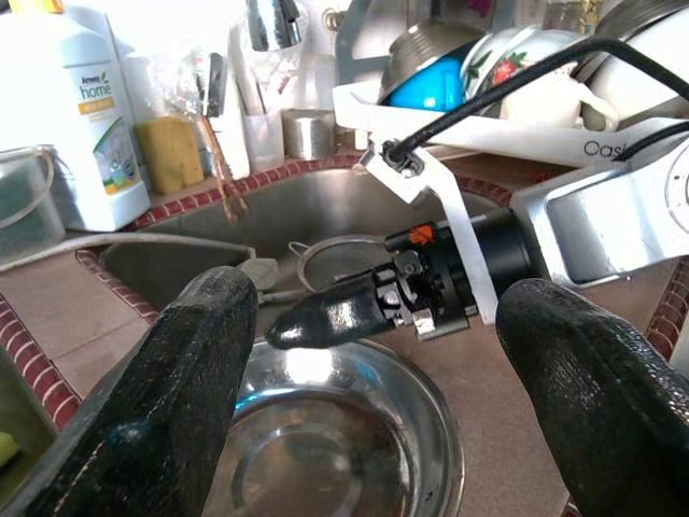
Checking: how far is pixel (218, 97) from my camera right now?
52.6 cm

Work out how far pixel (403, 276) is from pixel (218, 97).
41.8 cm

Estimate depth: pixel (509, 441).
20.7 cm

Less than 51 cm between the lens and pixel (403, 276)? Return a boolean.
true

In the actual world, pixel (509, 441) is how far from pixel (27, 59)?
48.0 cm

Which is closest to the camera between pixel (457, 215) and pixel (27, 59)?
pixel (457, 215)

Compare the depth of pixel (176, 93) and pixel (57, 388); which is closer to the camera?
pixel (57, 388)

